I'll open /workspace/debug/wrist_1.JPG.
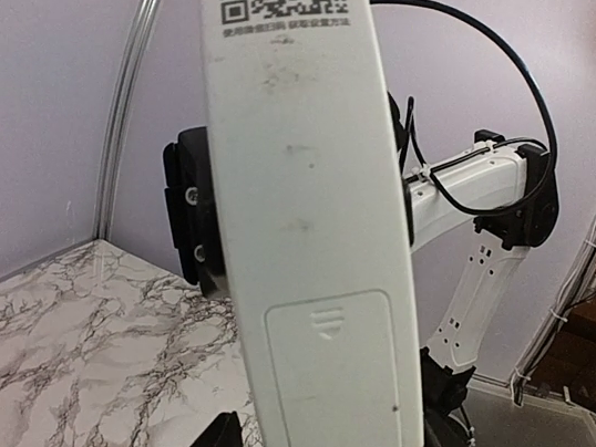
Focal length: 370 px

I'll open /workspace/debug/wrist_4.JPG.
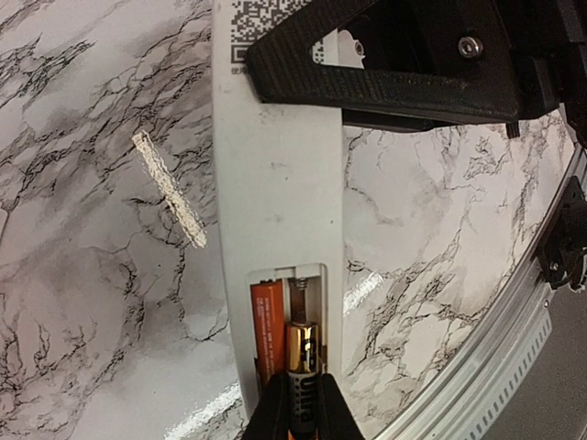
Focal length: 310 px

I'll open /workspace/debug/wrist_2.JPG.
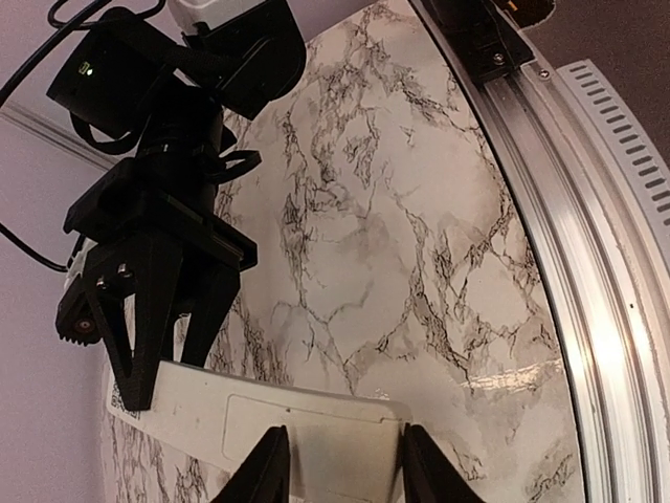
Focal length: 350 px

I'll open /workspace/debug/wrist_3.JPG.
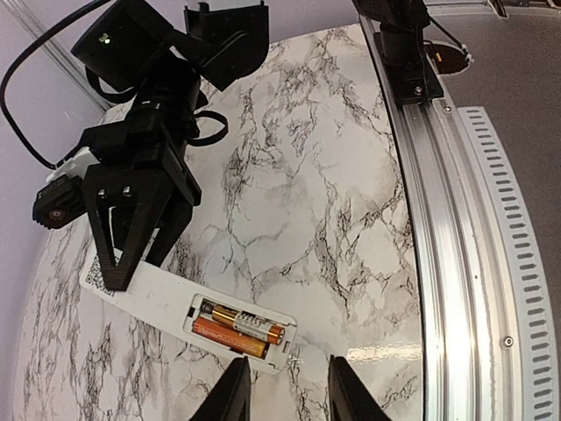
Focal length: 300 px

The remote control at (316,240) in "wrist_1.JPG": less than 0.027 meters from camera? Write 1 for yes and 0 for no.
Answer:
0
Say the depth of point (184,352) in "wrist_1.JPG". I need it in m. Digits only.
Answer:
0.553
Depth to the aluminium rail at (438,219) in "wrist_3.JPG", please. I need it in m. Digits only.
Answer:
0.266
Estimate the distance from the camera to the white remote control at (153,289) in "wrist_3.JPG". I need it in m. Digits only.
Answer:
0.163
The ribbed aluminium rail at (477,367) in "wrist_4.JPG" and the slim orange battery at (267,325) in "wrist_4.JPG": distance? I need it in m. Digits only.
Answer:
0.266
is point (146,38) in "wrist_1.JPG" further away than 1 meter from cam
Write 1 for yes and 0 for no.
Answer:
0
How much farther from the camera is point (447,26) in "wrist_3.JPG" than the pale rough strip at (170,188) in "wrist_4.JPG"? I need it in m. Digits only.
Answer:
0.220
